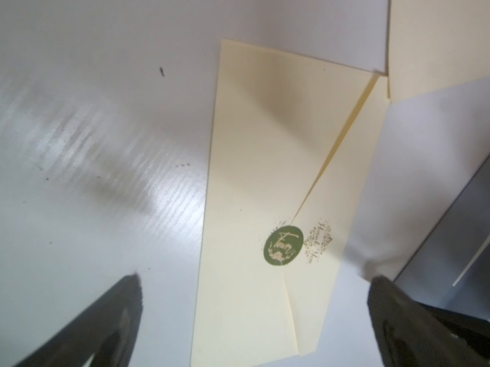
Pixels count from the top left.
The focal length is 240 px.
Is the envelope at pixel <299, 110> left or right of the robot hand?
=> right
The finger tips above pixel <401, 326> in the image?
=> yes
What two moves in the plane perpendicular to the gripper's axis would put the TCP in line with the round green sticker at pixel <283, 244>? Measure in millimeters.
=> right 19 millimeters, down 37 millimeters
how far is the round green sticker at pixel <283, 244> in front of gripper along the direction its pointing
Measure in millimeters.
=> 57 millimeters
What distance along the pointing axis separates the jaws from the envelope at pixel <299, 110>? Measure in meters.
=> 0.069 meters
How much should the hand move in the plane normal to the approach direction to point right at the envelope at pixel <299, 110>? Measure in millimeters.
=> right 25 millimeters, up 49 millimeters
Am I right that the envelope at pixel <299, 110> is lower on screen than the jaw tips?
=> no
